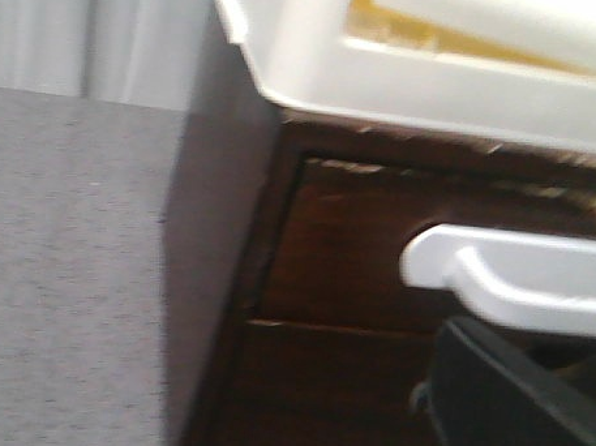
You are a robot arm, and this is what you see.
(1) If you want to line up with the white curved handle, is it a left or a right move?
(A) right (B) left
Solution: A
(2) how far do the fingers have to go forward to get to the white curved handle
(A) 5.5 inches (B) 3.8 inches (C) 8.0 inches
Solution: A
